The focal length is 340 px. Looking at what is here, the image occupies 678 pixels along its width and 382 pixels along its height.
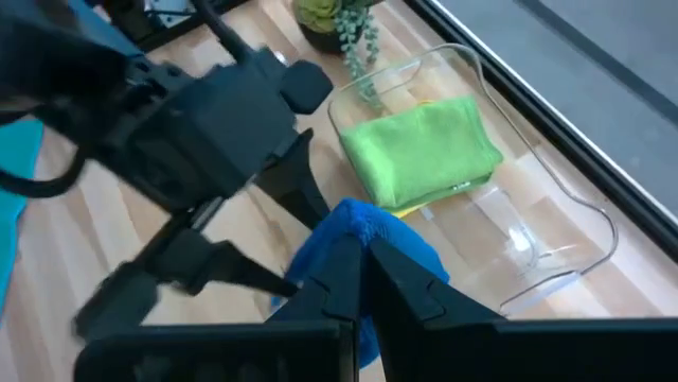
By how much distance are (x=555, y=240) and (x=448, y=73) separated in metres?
0.25

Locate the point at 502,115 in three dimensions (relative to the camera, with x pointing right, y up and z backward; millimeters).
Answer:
(216, 97, -447)

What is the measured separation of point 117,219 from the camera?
0.43 m

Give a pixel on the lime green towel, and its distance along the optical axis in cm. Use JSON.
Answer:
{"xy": [425, 149], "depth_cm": 37.4}

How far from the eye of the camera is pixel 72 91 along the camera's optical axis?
0.14m

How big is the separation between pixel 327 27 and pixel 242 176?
14.78 inches

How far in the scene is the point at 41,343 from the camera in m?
0.38

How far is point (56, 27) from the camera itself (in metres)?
0.11

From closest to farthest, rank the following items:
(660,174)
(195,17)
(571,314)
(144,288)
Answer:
(144,288) → (571,314) → (195,17) → (660,174)

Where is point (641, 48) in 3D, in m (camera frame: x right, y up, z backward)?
(1.350, 0.624, -1.514)

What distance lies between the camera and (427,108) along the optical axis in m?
0.39

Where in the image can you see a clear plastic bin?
[551, 229]

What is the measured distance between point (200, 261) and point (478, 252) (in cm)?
31.8

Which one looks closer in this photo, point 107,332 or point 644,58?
point 107,332

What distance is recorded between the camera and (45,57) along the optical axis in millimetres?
115

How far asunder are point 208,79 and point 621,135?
1719 millimetres

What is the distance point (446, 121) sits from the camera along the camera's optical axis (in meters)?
0.38

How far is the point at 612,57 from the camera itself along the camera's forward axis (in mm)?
1508

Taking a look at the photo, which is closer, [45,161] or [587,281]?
[587,281]
